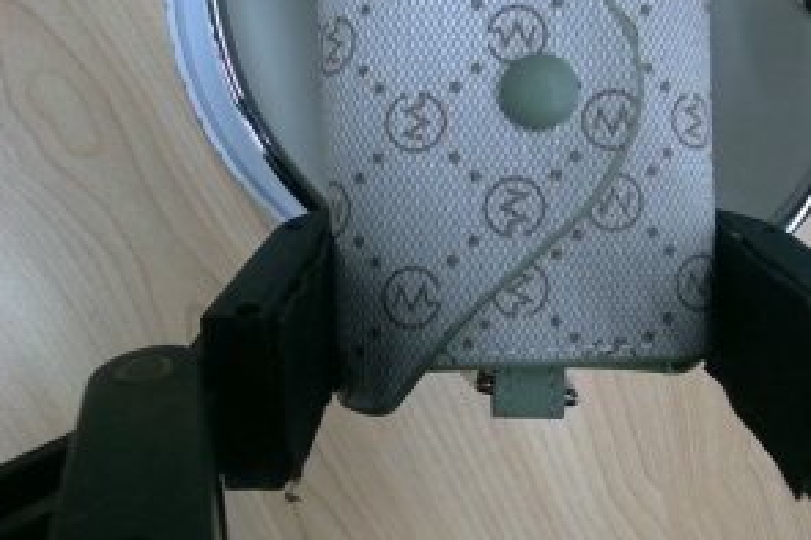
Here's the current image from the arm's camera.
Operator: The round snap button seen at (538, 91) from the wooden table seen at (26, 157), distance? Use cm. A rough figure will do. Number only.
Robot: 15
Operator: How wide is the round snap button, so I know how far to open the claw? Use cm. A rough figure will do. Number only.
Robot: 1
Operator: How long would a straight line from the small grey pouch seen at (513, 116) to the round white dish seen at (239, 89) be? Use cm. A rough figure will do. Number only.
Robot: 6
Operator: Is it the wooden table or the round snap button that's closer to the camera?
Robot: round snap button
